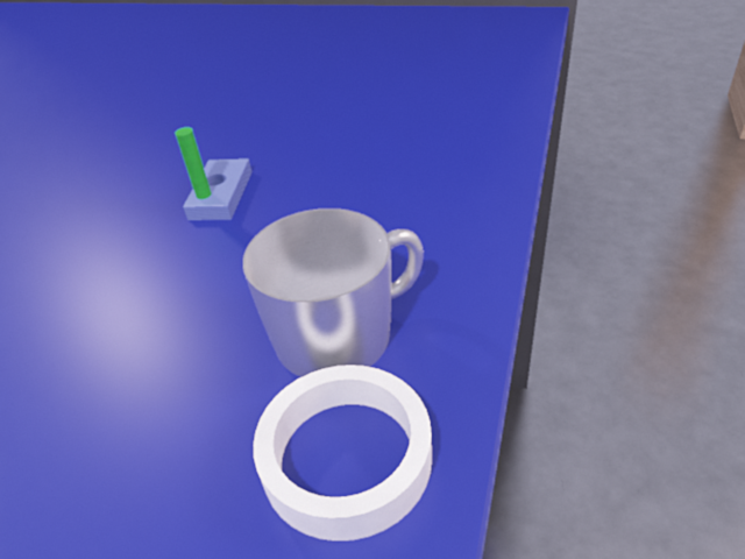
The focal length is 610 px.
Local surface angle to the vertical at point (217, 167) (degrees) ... 90°
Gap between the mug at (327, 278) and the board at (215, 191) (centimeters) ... 14 centimeters
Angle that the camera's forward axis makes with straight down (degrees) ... 49°
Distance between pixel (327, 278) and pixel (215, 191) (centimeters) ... 17 centimeters
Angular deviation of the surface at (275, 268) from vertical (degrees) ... 4°
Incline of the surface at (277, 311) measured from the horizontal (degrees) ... 88°
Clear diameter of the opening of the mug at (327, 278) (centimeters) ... 9 centimeters
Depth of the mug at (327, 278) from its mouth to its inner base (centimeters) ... 7 centimeters
